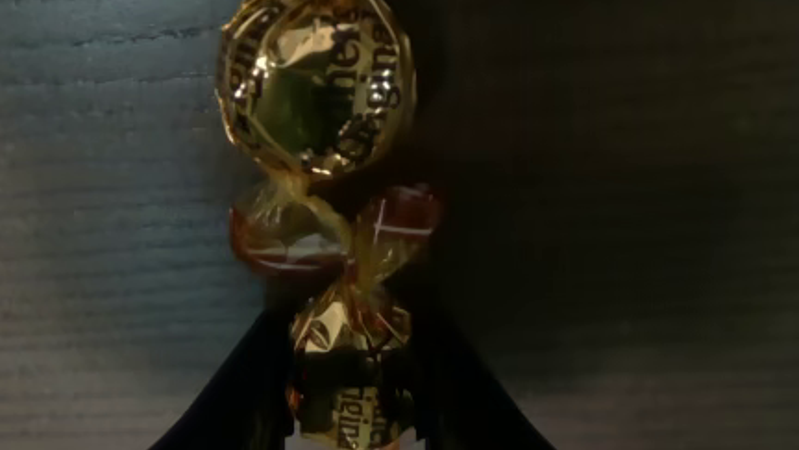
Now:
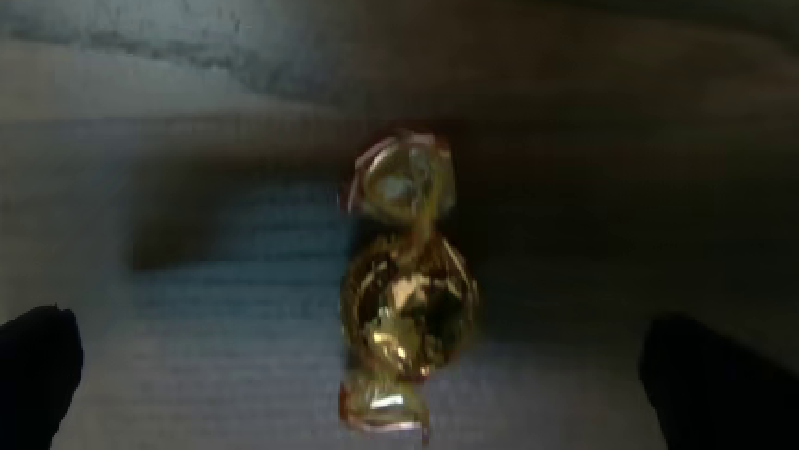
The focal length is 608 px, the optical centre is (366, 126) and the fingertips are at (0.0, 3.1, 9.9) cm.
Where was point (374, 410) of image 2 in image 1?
[279, 241]
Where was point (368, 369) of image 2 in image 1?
[268, 180]
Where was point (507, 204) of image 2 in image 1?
out of view
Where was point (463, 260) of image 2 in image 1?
[387, 8]
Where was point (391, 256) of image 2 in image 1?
out of view
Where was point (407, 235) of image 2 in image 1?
out of view
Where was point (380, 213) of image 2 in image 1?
out of view
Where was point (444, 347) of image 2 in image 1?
[368, 134]
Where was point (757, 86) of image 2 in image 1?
out of view
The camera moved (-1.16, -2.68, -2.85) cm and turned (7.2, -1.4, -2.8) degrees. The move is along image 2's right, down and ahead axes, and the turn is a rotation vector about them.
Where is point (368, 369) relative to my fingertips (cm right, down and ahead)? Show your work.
In image 1: (268, 180)
Lens distortion: small
Corrected for the turn = (268, 180) rotated by (-7.2, 1.4, 2.8) degrees = (277, 253)
Shift in y = 253 - 369 = -116 px
Pixels from centre = 253 - 126 = 127 px
Depth = (focal length * move down - pixels from centre * move ahead) / shift = (608 * (-2.68) - 127 * (-2.85)) / (-116) = (-1629.44 - (-361.95)) / (-116) = -1267.49 / (-116) = 10.9 cm
Right of the camera = (x - centre x) * depth / focal length = (368 - 366) * 10.9 / 608 = 0.0 cm
Down from the camera = (y - centre y) * depth / focal length = (369 - 126) * 10.9 / 608 = 4.4 cm
Offset = (right, down, depth) - fingertips = (0.0, 4.4, 10.9) - (0.0, 3.1, 9.9) = (0.0, 1.3, 1.0) cm
Is that point where the fingertips would close? maybe
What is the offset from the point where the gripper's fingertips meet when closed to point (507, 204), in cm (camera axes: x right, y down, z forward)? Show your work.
In image 1: out of view, so can't triangulate
Depth ~ 10.2 cm
Right of the camera = (x - centre x) * depth / focal length = (507 - 366) * 10.2 / 608 = 2.4 cm
Down from the camera = (y - centre y) * depth / focal length = (204 - 126) * 10.2 / 608 = 1.3 cm
Offset = (right, down, depth) - fingertips = (2.4, 1.3, 10.2) - (0.0, 3.1, 9.9) = (2.4, -1.8, 0.3) cm
Is that point where the fingertips would close? maybe
